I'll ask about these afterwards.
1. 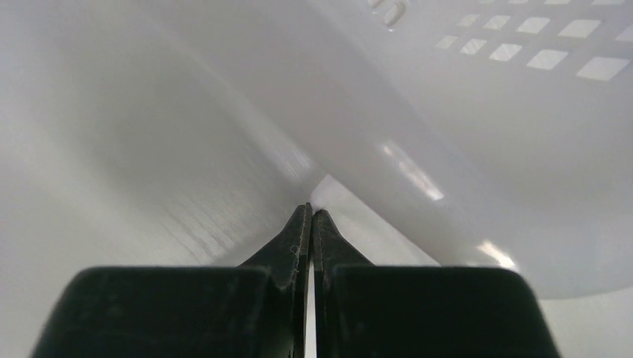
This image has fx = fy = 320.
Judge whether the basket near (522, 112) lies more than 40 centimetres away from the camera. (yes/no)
No
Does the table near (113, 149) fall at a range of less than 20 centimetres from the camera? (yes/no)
Yes
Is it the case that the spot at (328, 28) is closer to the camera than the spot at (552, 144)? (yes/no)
Yes
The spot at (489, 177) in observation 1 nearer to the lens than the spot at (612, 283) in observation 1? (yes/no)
Yes
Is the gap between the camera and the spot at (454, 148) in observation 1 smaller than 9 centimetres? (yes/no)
No
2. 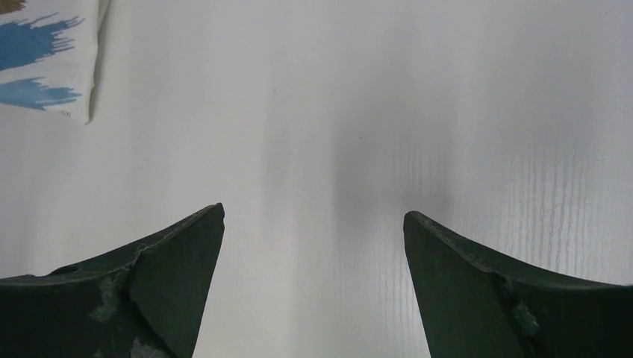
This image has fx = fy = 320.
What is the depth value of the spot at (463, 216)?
22.7 centimetres
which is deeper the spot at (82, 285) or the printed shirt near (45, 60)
The printed shirt near (45, 60)
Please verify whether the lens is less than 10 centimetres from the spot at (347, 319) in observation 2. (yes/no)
No
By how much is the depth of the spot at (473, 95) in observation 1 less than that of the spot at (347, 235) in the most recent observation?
10.8 centimetres
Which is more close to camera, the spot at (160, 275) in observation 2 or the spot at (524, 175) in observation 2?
The spot at (160, 275) in observation 2
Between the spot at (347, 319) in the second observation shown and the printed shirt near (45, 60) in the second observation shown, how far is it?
50.2 centimetres
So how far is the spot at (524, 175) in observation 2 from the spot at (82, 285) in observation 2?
23.8 centimetres
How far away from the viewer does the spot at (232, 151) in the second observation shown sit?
30.6 centimetres
